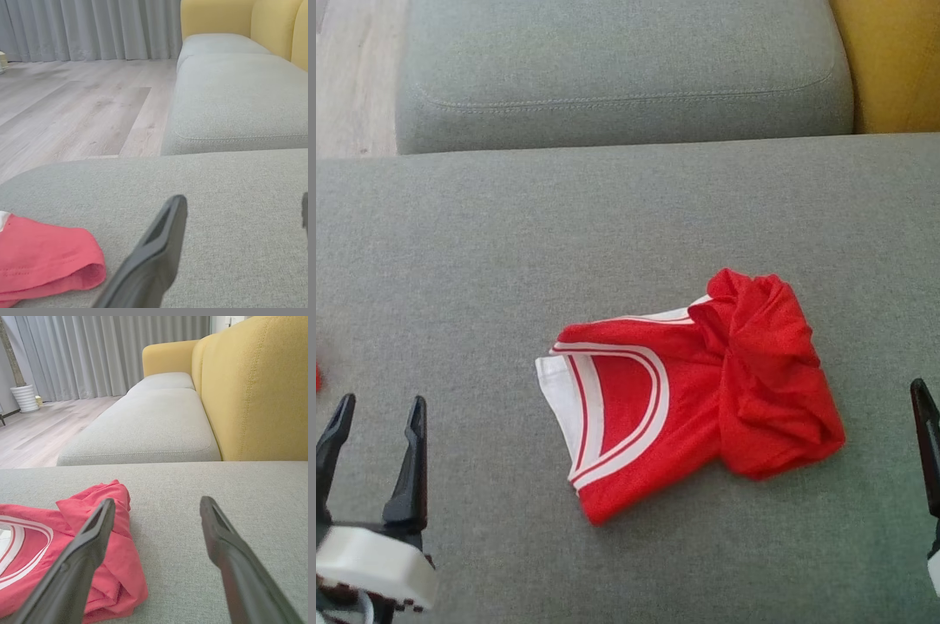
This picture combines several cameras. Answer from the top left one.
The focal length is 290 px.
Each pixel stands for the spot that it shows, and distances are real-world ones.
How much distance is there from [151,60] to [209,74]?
9.060 feet

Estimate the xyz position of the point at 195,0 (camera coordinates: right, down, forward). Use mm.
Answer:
(368, -1362, 2683)

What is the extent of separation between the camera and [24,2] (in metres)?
3.76

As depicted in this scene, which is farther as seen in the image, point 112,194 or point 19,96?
point 19,96

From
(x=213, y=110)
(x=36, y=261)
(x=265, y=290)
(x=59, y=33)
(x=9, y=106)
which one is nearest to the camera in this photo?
(x=265, y=290)

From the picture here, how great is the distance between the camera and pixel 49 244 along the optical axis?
0.920 feet

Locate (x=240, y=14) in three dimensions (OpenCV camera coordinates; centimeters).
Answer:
(76.2, -125.8, 259.3)

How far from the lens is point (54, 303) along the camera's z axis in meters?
0.25

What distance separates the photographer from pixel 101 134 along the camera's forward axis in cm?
163.8

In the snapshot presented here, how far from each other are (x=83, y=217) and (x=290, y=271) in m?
0.23

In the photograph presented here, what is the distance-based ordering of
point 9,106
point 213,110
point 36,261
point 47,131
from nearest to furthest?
1. point 36,261
2. point 213,110
3. point 47,131
4. point 9,106

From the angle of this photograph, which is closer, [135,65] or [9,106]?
[9,106]

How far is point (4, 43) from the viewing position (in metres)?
3.96

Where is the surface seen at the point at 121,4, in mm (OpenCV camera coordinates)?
(-332, -1661, 3585)

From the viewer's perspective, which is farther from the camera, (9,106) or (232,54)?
(9,106)

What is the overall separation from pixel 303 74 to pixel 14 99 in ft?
6.70

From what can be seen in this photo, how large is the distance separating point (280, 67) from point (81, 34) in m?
3.13

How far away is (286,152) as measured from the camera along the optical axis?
0.45 m

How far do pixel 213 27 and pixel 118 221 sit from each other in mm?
2741

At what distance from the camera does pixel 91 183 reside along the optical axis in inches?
17.01

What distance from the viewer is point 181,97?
2.910ft

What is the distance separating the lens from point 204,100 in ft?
2.59

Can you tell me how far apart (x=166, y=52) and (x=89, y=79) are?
1.26m
